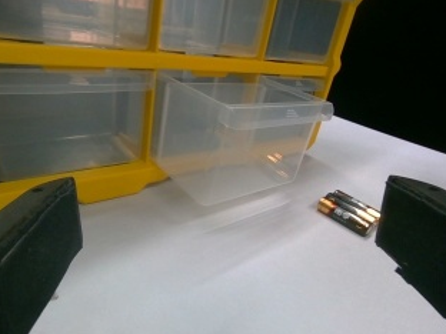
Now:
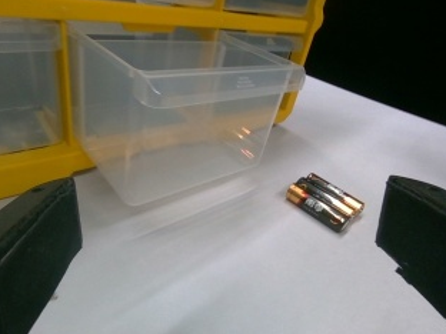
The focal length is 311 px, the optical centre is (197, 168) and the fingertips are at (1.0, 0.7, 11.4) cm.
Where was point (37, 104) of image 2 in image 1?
[114, 131]
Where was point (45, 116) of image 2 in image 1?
[121, 140]
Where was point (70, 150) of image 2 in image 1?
[146, 166]
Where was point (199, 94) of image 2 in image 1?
[260, 121]
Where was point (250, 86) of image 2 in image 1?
[295, 116]
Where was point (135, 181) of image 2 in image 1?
[208, 187]
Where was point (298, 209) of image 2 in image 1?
[328, 217]
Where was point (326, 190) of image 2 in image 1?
[351, 203]
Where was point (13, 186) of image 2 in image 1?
[102, 193]
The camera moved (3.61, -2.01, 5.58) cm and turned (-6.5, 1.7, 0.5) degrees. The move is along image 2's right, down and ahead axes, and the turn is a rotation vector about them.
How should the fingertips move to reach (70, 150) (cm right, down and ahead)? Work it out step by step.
In image 1: (146, 166)
Lens distortion: small
Corrected for the turn = (146, 166) rotated by (6.5, -1.7, -0.5) degrees = (136, 131)
Shift in x = 136 - 70 = 66 px
Pixels from centre = 136 - 197 = -61 px
Depth = (focal length * move right - pixels from centre * move ahead) / shift = (311 * 3.61 - (-61) * 5.58) / 66 = (1122.71 - (-340.38)) / 66 = 1463.09 / 66 = 22.2 cm
Right of the camera = (x - centre x) * depth / focal length = (70 - 197) * 22.2 / 311 = -9.1 cm
Down from the camera = (y - centre y) * depth / focal length = (150 - 168) * 22.2 / 311 = -1.3 cm
From the fingertips = (right, down, depth) - fingertips = (-9.1, -1.3, 22.2) - (1.0, 0.7, 11.4) = (-10.1, -2.0, 10.8) cm
Between the fingers? no
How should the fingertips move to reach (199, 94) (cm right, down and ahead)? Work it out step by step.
In image 1: (260, 121)
Lens distortion: small
Corrected for the turn = (260, 121) rotated by (6.5, -1.7, -0.5) degrees = (251, 84)
Shift in x = 251 - 199 = 52 px
Pixels from centre = 251 - 197 = 54 px
Depth = (focal length * move right - pixels from centre * move ahead) / shift = (311 * 3.61 - 54 * 5.58) / 52 = (1122.71 - 301.32) / 52 = 821.39 / 52 = 15.8 cm
Right of the camera = (x - centre x) * depth / focal length = (199 - 197) * 15.8 / 311 = 0.1 cm
Down from the camera = (y - centre y) * depth / focal length = (94 - 168) * 15.8 / 311 = -3.8 cm
From the fingertips = (right, down, depth) - fingertips = (0.1, -3.8, 15.8) - (1.0, 0.7, 11.4) = (-0.9, -4.5, 4.4) cm
Between the fingers? no
